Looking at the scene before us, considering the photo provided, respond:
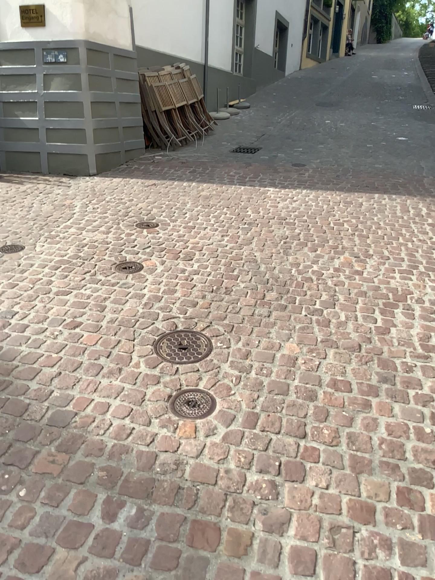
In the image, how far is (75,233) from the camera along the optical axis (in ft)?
12.2

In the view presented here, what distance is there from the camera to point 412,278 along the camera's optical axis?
3.19 meters

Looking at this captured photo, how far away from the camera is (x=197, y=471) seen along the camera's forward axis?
176cm

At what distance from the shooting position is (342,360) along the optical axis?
2.38m

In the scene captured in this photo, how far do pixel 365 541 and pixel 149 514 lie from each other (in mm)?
700

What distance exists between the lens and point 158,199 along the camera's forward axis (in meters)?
4.68

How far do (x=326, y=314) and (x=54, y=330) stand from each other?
149 cm

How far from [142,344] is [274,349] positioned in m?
0.67

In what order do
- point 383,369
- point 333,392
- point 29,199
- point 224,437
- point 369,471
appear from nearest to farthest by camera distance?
point 369,471 → point 224,437 → point 333,392 → point 383,369 → point 29,199

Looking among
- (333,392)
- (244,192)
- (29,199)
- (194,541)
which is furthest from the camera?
(244,192)

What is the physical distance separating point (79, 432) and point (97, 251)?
68.6 inches

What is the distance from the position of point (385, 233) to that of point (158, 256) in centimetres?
187

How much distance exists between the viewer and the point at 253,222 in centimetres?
409

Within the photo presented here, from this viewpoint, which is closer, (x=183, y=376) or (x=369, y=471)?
(x=369, y=471)

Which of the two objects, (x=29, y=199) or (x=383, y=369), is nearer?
(x=383, y=369)

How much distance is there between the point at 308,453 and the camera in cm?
185

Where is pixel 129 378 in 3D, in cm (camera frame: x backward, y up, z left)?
(-220, -43, 40)

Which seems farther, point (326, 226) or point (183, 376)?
point (326, 226)

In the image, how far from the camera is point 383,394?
7.10 ft

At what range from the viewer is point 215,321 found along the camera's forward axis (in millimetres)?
2666

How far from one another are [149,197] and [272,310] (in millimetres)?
2413

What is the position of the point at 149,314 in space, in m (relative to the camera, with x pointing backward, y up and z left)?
(-2.70, -0.18, 0.38)

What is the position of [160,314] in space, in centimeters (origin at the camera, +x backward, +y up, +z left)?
(-270, -18, 31)
